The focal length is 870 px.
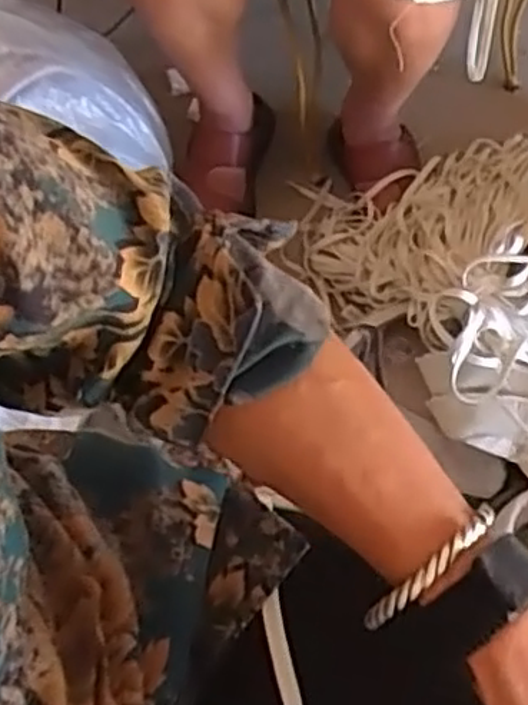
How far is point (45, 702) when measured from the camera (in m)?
0.329

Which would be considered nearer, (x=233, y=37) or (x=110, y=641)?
(x=110, y=641)

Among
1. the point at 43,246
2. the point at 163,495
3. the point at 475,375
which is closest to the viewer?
the point at 43,246

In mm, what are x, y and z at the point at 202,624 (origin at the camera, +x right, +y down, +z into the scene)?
(-28, 123, 417)

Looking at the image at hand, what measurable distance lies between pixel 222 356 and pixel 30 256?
0.252 feet

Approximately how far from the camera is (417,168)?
41.67 inches

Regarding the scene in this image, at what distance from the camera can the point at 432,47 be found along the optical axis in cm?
78.4

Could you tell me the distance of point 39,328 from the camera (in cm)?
28.8

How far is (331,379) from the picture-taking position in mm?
322

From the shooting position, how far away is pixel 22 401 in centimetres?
34.5

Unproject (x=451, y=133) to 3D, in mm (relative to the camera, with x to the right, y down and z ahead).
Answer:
(280, -326, 1252)

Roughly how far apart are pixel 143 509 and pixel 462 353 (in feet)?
1.291

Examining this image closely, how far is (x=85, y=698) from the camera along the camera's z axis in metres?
0.351

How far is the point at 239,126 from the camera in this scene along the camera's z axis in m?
1.083

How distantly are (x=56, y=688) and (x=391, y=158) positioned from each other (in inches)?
33.13

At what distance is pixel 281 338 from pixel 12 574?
11.7 centimetres

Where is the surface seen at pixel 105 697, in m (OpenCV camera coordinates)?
(-0.060, 0.131, 0.354)

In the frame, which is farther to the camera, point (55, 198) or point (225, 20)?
point (225, 20)

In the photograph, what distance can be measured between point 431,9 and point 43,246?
566 mm

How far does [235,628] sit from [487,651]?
15.6 centimetres

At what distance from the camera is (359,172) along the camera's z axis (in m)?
1.074

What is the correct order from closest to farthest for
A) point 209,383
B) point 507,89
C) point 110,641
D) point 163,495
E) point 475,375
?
point 209,383 < point 110,641 < point 163,495 < point 475,375 < point 507,89

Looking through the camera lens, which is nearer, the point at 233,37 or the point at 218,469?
the point at 218,469
